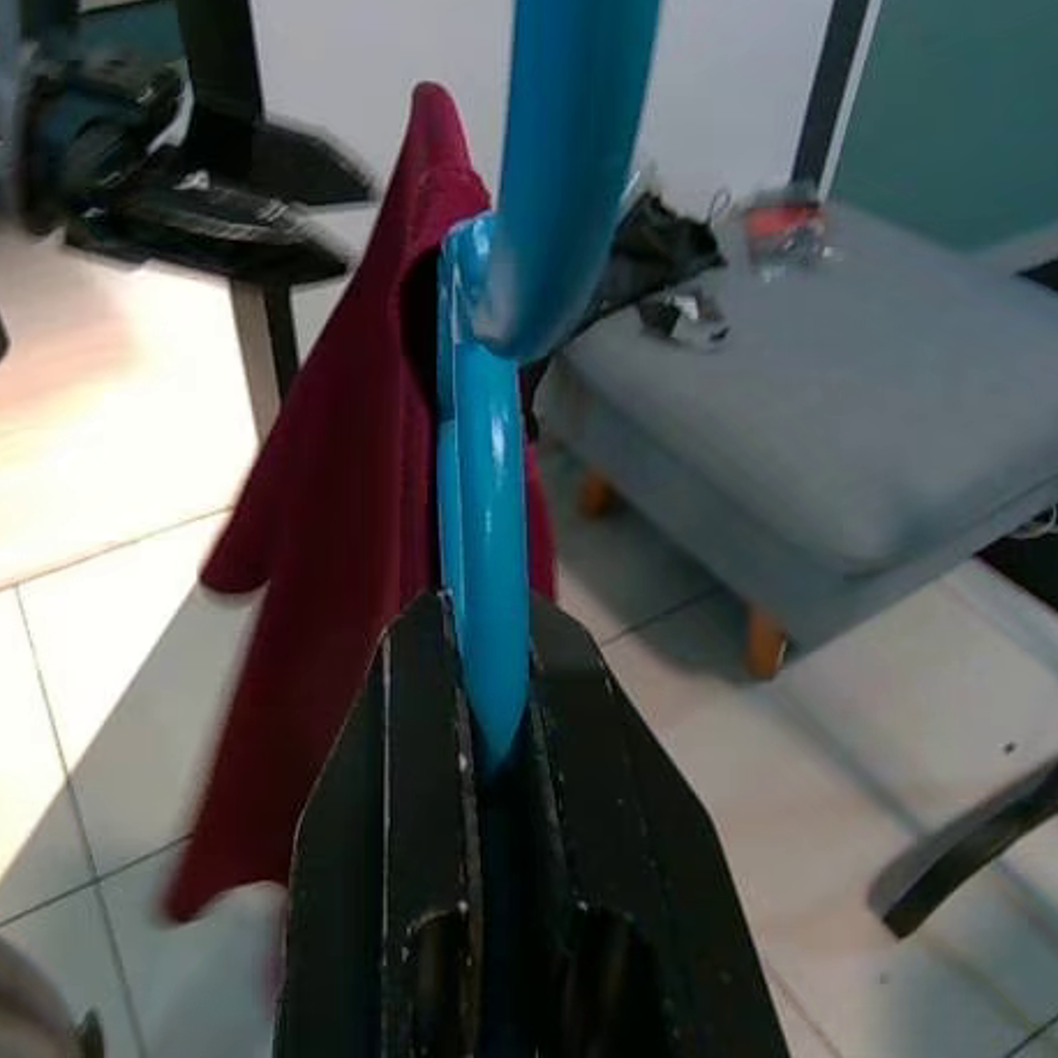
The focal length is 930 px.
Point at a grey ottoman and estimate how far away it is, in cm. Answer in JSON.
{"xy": [904, 398], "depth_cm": 94.4}
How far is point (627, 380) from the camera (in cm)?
101.0
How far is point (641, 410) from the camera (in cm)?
99.6
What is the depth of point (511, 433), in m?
0.086
